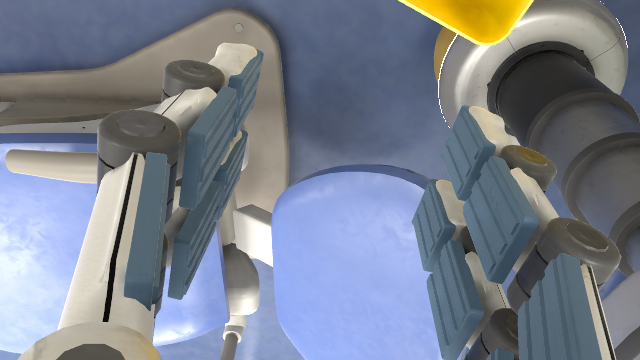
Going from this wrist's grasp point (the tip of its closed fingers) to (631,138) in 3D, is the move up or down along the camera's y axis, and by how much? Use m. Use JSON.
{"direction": "up", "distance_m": 0.049}

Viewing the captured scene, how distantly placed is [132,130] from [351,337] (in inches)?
36.64

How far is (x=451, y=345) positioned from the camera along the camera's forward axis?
12.3 cm

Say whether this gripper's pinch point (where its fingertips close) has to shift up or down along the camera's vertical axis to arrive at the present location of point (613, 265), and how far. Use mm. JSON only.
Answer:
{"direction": "down", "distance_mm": 19}

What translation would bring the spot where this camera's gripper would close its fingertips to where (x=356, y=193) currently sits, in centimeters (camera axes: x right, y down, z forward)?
(5.2, 2.5, 64.9)

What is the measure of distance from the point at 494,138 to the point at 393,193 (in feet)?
2.056

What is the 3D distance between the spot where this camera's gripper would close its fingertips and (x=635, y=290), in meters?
0.323

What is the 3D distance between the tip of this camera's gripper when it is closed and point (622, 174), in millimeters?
561

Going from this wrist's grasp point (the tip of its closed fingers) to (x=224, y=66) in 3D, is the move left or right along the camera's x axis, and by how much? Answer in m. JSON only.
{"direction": "left", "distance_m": 0.032}

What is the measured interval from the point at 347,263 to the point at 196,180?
79.0 cm

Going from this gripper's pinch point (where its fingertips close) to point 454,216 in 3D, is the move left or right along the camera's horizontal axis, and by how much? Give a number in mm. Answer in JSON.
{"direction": "right", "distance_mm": 34}

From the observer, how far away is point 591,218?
24.18 inches

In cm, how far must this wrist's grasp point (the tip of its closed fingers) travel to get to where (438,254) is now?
3.9

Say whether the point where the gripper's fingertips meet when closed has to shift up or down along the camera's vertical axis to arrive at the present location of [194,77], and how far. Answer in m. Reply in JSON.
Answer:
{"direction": "up", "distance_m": 0.022}

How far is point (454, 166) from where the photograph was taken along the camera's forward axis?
0.147 meters

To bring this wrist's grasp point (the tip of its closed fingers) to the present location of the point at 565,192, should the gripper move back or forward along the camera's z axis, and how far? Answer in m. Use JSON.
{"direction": "forward", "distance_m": 0.512}

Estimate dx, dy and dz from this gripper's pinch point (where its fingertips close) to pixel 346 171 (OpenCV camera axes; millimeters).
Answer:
(36, -11, 654)

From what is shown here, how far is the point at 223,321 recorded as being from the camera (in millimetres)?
1172

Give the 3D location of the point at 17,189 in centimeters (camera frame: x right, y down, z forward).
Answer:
(-56.9, 1.8, 92.2)

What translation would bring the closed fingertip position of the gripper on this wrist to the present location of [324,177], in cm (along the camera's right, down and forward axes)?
(0.1, -0.1, 68.5)
